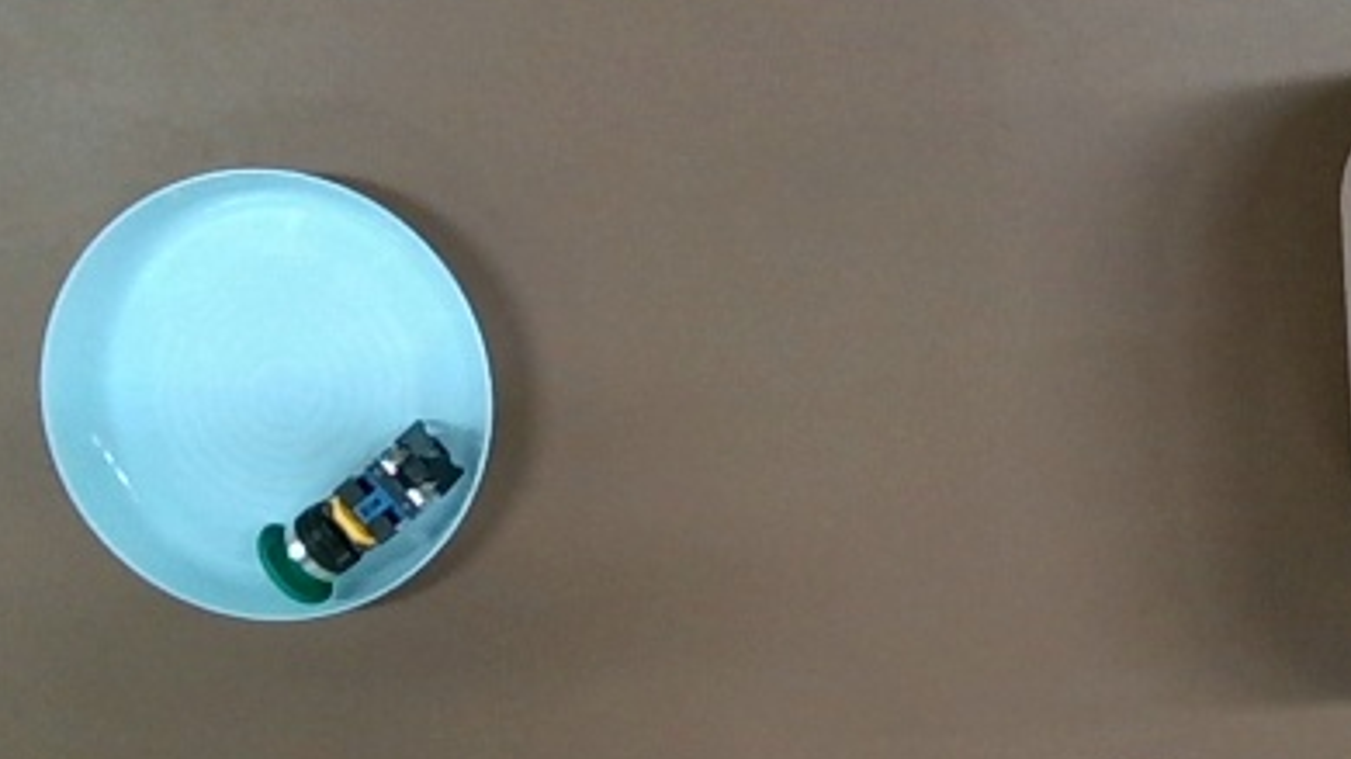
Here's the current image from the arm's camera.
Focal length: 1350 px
the light blue plate width: 7.3 inches.
camera depth of the light blue plate: 21.7 inches.
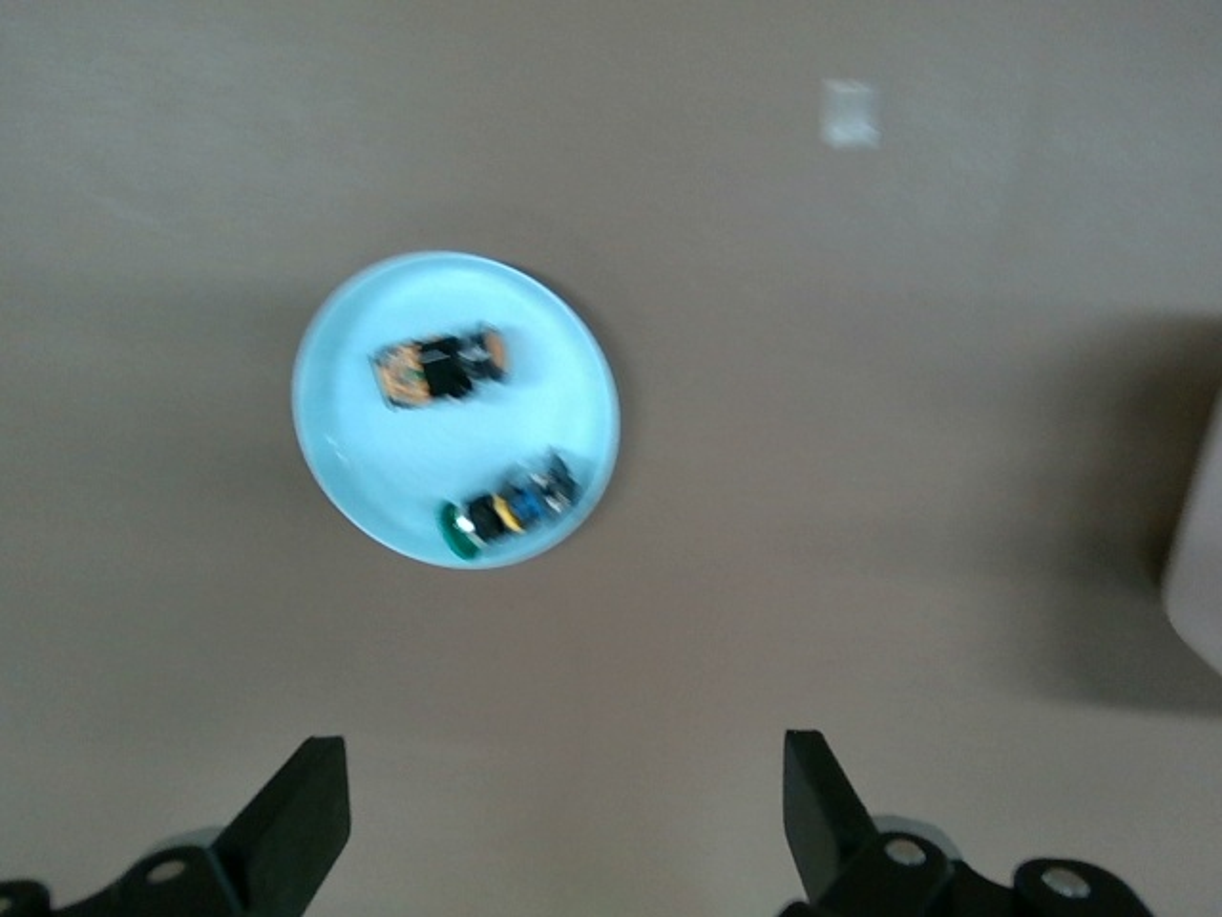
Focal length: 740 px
camera depth of the light blue plate: 17.8 inches.
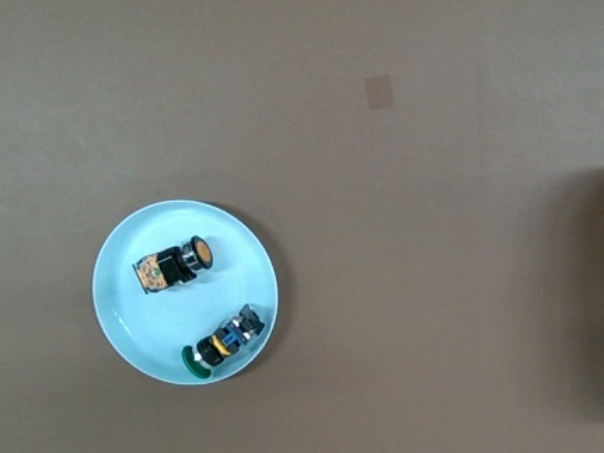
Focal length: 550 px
camera depth of the light blue plate: 21.8 inches.
